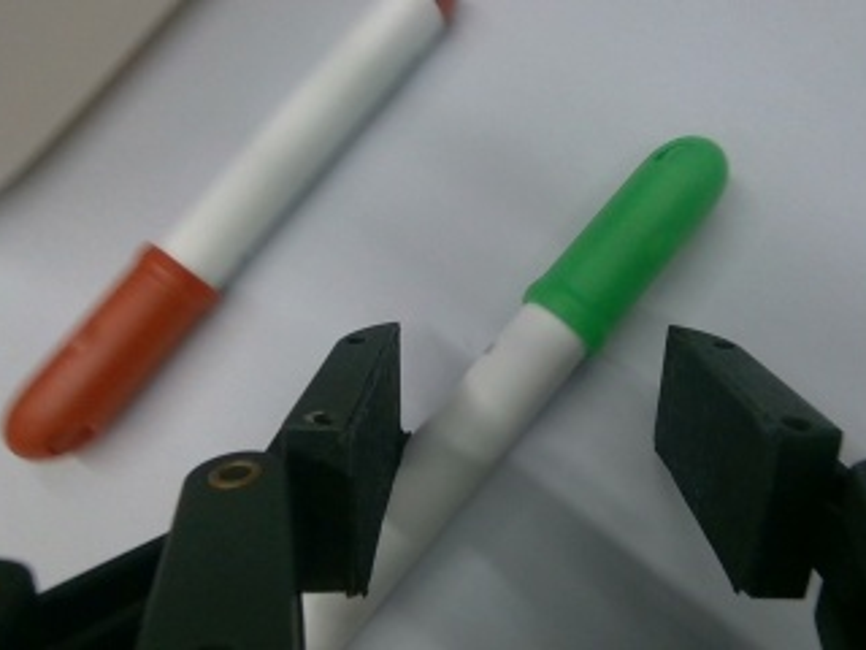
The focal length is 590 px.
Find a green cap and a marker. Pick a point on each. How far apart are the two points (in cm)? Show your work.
Green cap: pixel (610, 264), depth ≈ 10.6 cm
Marker: pixel (79, 388), depth ≈ 10.9 cm
Difference across the image ≈ 10.1 cm
Depth difference = 10.9 − 10.6 = 0.3 cm
Total distance = √(difference across the image² + depth difference²) = √(10.1² + 0.3²) = 10.1 cm
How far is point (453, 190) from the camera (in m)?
0.127
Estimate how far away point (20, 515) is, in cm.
11.8
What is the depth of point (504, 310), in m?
0.118
